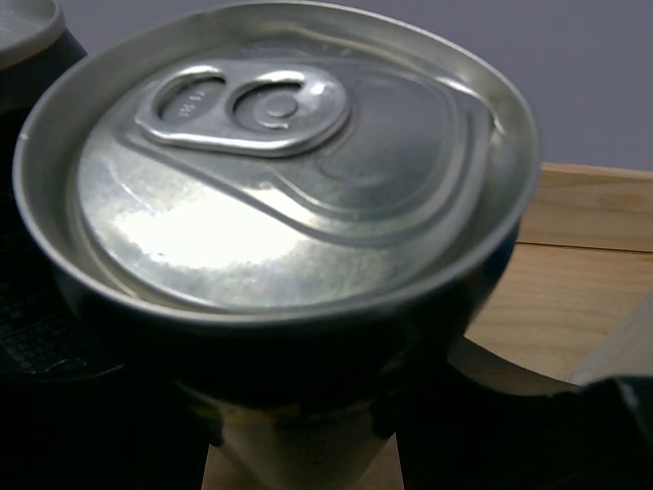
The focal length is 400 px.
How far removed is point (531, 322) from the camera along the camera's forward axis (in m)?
0.212

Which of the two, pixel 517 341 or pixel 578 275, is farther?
pixel 578 275

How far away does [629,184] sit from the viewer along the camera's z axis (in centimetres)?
23.7

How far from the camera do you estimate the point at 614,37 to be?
24.7cm

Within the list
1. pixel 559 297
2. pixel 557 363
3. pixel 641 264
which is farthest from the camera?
pixel 641 264

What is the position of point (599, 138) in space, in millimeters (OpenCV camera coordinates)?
(174, -69, 251)

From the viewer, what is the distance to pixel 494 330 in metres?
0.206

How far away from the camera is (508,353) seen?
196mm

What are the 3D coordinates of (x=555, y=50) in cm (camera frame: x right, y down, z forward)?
(14.8, -12.6, 25.3)

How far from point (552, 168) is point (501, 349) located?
4.48 inches

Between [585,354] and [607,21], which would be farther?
[607,21]

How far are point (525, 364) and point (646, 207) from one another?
0.140m

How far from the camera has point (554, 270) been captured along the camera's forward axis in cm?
24.3

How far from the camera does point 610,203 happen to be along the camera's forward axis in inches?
9.57

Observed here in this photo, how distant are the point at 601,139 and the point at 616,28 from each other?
0.224 ft

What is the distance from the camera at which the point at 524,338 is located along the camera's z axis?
20.4 centimetres

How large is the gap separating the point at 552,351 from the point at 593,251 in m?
0.100

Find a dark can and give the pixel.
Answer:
[274, 203]
